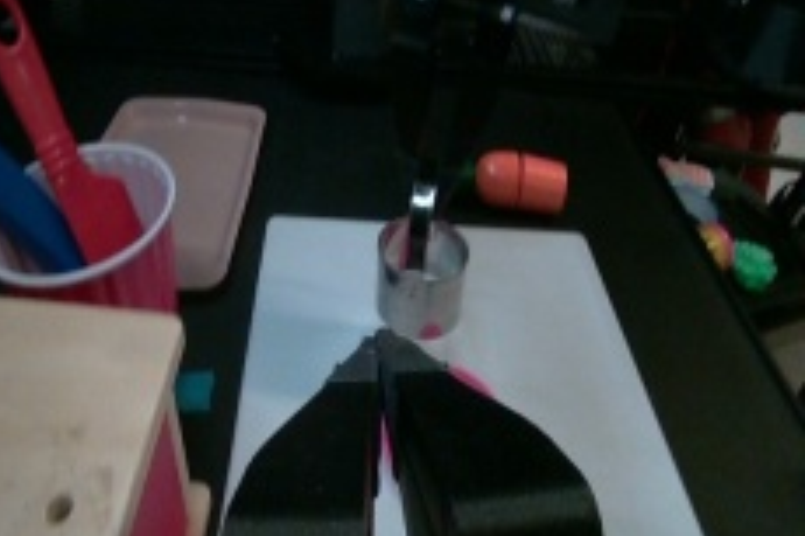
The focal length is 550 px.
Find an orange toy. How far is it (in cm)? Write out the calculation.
Location: (523, 176)
Opposite edges: (479, 176), (566, 186)
Size in pixels = √((566 − 479)² + (186 − 176)²) = 88 px
Physical size ≈ 7.2 cm
Distance = focal length × physical size / size in pixels = 550 × 7.2 / 88 = 45.0 cm
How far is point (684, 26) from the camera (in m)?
0.708
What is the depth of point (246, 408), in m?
0.342
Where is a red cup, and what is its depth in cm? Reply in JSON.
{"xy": [138, 282], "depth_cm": 26.8}
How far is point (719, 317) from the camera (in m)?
0.409
